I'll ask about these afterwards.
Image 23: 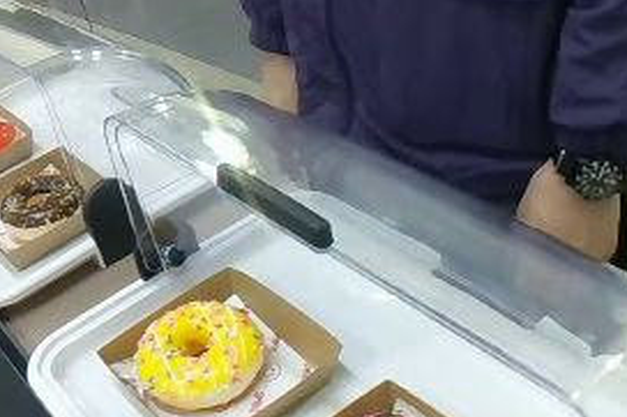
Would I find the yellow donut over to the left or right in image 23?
left
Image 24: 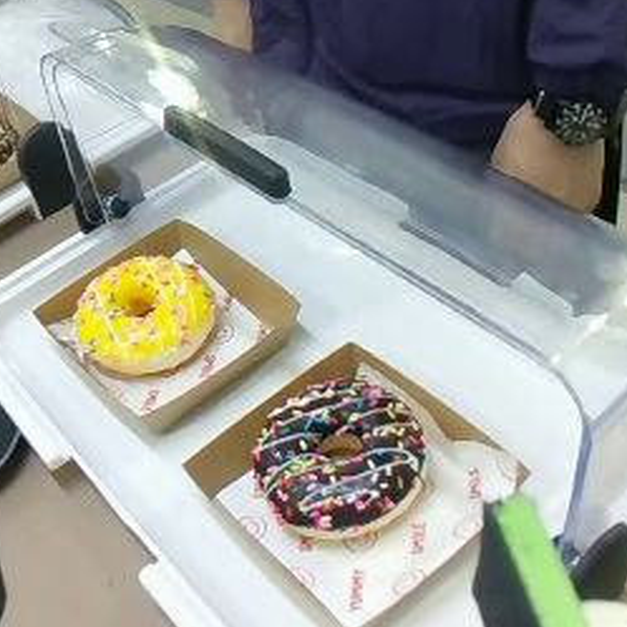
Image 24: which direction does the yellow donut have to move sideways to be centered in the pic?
right
